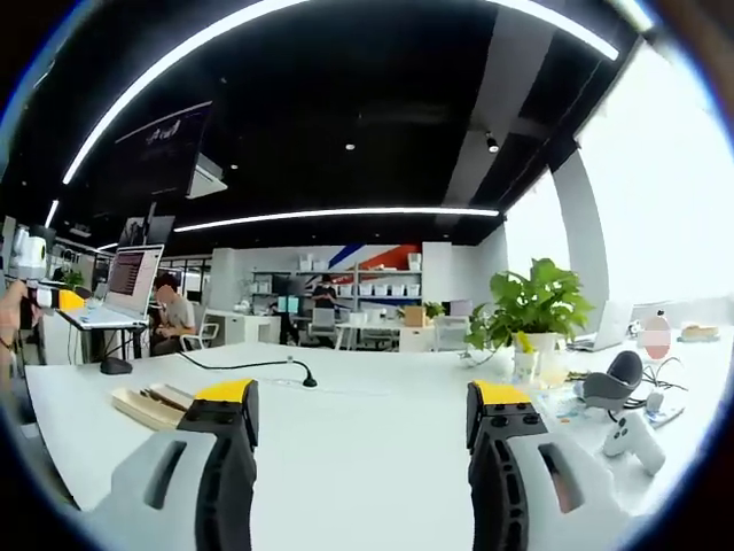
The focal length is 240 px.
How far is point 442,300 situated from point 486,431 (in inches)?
198.55

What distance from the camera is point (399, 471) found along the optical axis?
22.5cm

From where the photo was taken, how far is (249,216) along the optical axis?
162.80 inches

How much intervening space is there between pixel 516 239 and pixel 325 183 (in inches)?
127.04

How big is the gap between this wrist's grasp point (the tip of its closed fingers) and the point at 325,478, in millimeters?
208

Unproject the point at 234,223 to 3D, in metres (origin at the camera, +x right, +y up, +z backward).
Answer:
(-2.778, 1.114, -4.556)

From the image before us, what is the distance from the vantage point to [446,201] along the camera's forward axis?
12.440ft

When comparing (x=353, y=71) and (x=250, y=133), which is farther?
(x=250, y=133)

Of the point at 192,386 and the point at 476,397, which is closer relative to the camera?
the point at 476,397

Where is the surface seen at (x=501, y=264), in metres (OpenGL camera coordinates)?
(2.509, 0.197, -3.909)

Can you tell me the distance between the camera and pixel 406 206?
4086mm

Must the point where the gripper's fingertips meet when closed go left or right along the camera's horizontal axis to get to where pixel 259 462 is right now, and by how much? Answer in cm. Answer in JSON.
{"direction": "left", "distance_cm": 14.5}

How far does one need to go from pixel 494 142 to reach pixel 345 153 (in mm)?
1831

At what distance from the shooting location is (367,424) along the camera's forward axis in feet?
1.208

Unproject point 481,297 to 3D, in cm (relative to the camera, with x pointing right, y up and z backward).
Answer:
(248.6, -48.0, -471.4)

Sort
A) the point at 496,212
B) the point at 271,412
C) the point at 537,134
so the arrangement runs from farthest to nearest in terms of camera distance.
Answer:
the point at 496,212
the point at 537,134
the point at 271,412

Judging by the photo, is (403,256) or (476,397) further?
(403,256)

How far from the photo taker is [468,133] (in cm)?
209.8

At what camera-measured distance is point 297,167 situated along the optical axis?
3.093 meters

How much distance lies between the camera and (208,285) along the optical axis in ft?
16.098

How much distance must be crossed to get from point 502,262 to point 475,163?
201.9 centimetres

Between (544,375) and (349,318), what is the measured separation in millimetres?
2961

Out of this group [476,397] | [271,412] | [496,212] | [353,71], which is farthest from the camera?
[496,212]

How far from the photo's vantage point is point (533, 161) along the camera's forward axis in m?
2.404

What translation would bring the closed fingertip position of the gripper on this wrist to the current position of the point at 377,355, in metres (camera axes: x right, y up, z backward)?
(0.049, -0.306, -0.924)

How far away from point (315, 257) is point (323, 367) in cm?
473.6

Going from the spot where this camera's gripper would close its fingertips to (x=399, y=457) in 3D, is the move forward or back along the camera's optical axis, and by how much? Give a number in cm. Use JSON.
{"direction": "forward", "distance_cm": 13.1}
